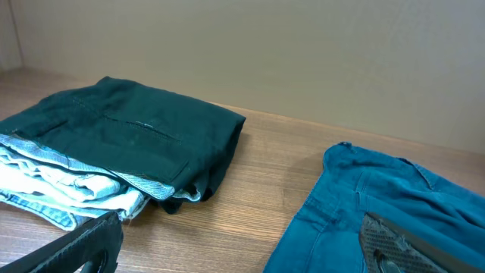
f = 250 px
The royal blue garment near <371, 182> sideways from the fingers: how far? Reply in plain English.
21.2 cm to the right.
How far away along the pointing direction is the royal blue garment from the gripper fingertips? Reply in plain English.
Something like 25.8 cm.
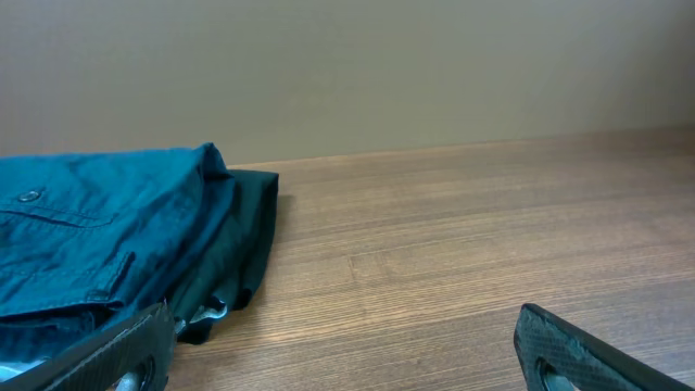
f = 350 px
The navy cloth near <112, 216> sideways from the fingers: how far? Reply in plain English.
19.5 cm to the left.
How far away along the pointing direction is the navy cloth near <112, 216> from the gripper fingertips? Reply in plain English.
Something like 18.1 cm.
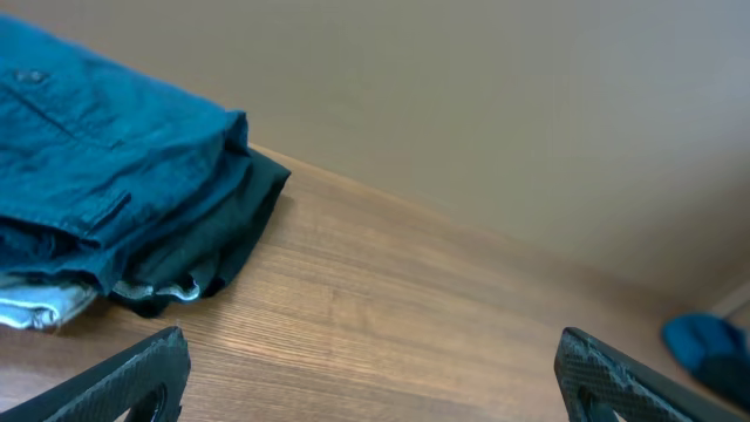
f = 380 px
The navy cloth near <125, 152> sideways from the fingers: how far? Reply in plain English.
17.3 cm to the left.
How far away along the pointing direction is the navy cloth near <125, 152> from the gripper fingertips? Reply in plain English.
Something like 18.2 cm.
